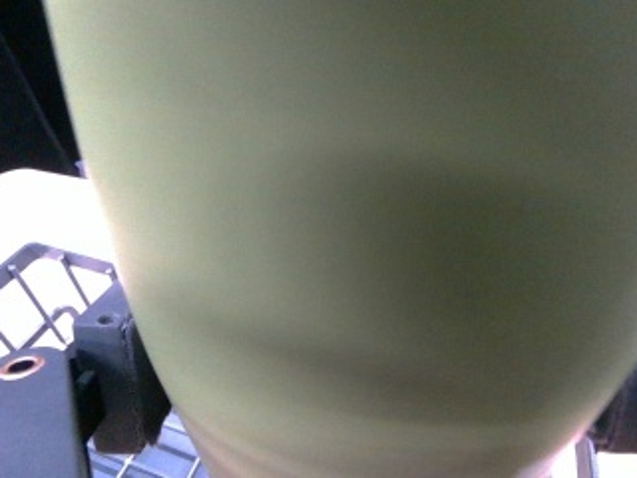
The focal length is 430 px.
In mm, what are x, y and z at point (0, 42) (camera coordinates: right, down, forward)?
(-616, -381, 834)

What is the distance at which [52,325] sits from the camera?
21.4cm

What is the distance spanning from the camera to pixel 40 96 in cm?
92.3

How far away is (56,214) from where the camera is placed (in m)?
0.40

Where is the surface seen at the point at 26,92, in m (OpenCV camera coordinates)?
(-0.611, -0.307, 0.901)

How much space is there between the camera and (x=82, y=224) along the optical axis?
0.38 meters

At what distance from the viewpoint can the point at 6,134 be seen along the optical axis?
890 millimetres

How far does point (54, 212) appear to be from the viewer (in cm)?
39.7

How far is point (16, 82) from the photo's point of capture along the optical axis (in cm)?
87.8

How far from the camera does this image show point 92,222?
0.38 m

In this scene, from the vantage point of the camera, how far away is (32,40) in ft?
2.88
